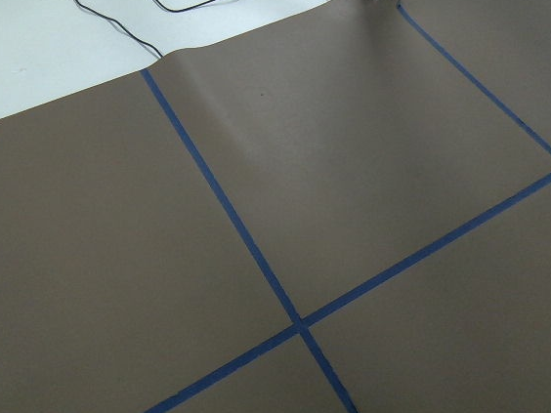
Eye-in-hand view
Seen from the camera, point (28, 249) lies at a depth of 0.475m.
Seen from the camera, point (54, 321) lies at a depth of 0.441m.
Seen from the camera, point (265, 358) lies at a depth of 0.437m.
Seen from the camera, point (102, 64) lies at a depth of 0.750m.
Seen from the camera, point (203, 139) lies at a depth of 0.559m.
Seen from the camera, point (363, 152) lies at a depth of 0.564m.
